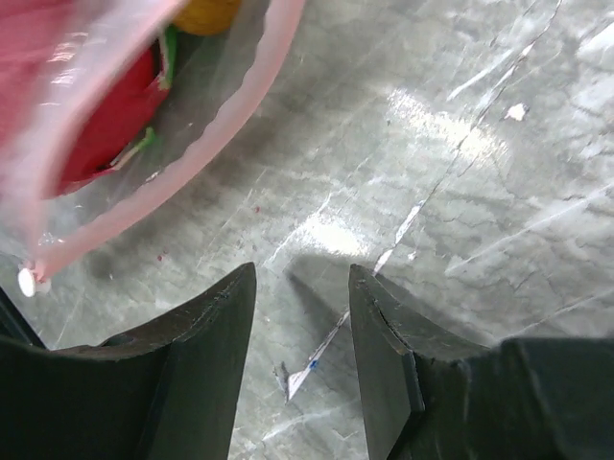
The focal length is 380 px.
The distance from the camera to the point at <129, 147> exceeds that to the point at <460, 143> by 2.3 inches.
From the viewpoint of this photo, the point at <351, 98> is 6.0 inches away.
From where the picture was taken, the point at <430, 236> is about 5.5 inches away.
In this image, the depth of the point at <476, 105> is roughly 5.2 inches.
